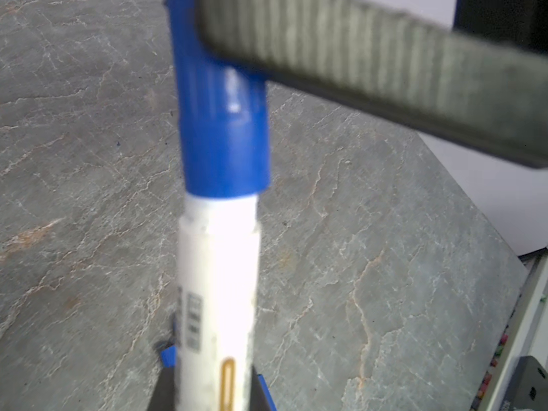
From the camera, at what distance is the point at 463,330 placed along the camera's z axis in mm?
408

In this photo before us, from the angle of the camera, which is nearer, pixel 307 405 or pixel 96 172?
pixel 96 172

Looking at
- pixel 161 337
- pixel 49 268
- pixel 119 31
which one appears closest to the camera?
pixel 49 268

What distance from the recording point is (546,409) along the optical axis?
408 mm

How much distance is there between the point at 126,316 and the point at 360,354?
20.0cm

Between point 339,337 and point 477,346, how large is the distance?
7.17 inches

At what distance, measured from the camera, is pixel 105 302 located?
20.8 cm

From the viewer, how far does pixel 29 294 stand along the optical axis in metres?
0.183

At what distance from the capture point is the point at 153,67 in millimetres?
322

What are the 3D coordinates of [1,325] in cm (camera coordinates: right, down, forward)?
(-15.6, 6.5, 16.9)

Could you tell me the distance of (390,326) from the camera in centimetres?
34.7

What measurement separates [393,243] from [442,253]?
0.080 metres

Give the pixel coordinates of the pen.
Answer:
[216, 305]

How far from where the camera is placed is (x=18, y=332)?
173 mm

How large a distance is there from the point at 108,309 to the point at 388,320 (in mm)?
254

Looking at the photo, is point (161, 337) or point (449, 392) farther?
point (449, 392)

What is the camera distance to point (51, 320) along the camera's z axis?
0.186 m

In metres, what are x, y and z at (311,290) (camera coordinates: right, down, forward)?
(0.028, 0.069, 0.313)
